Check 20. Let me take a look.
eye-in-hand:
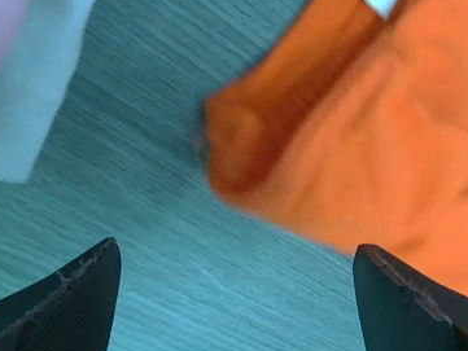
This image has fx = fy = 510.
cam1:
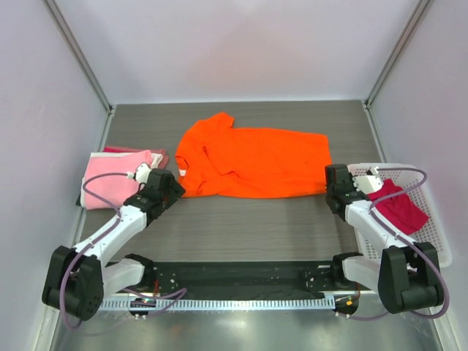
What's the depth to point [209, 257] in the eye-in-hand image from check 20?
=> 20.5 cm
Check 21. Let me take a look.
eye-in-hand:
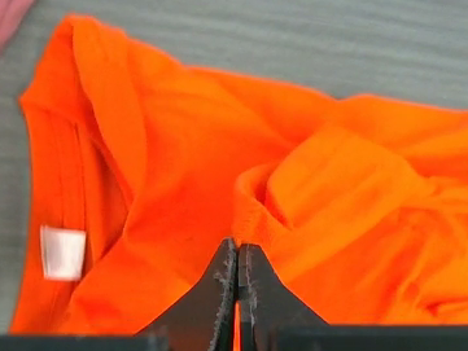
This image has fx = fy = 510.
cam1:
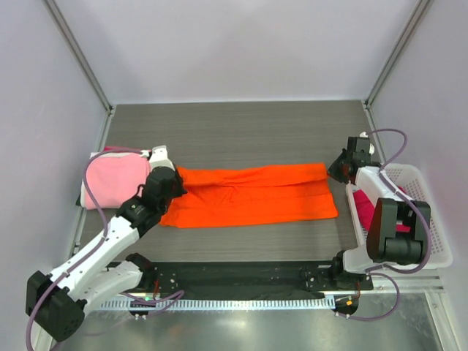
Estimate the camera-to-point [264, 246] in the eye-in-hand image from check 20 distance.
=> 21.4 cm
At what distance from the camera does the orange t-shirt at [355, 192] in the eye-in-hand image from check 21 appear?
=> 30.2 cm
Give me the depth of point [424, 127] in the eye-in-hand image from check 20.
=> 22.6 cm
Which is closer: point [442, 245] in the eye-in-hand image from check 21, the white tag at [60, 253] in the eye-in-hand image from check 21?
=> the white tag at [60, 253] in the eye-in-hand image from check 21
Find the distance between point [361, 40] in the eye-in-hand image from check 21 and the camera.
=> 35.4 cm
